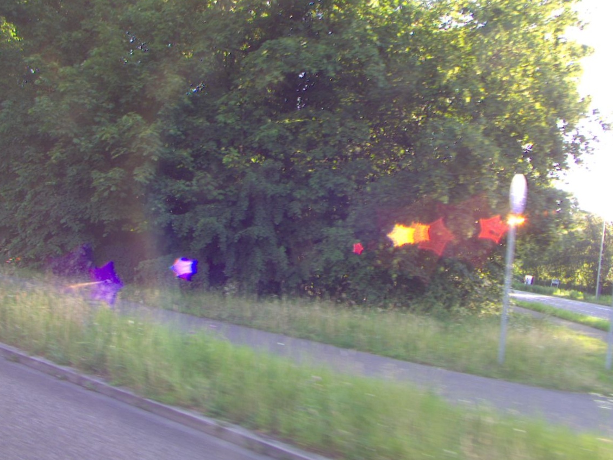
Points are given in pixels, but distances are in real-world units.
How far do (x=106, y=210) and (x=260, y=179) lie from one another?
480cm

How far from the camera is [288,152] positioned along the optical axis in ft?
48.9

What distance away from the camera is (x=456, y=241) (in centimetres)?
1315

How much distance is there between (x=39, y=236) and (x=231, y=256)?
6.35 m

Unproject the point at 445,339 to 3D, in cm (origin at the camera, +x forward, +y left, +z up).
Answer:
(1018, -261, -199)

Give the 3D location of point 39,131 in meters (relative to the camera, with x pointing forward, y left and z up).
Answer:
(13.97, 7.08, 2.52)

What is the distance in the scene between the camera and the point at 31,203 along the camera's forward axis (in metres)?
15.9

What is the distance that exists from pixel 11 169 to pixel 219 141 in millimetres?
6881

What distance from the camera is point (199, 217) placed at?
549 inches

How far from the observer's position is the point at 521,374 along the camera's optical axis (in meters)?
8.00

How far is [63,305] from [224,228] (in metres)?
7.12

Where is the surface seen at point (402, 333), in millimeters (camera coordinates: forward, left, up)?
(9873, -1748, -1825)

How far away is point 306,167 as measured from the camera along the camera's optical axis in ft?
51.3

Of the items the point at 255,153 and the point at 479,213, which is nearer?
the point at 479,213

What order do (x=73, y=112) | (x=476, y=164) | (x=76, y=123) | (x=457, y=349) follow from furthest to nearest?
1. (x=76, y=123)
2. (x=73, y=112)
3. (x=476, y=164)
4. (x=457, y=349)

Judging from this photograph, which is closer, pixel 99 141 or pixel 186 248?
pixel 99 141

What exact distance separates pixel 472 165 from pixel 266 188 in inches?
194

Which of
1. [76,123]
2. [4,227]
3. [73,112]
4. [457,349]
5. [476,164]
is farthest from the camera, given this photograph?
[4,227]

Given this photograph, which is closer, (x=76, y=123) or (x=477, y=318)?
(x=477, y=318)

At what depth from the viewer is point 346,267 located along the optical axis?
1443 cm

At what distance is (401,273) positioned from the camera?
14.8 metres

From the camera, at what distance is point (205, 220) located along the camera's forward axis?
14.3 m

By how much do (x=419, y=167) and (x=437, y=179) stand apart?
2.38 metres
